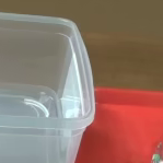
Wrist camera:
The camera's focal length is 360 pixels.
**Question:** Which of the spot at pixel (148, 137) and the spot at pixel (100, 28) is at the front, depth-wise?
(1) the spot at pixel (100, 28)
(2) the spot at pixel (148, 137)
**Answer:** (2)

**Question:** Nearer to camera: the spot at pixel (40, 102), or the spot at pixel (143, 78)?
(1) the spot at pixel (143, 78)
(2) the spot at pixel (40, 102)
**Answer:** (2)

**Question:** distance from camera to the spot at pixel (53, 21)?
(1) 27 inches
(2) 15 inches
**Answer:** (2)

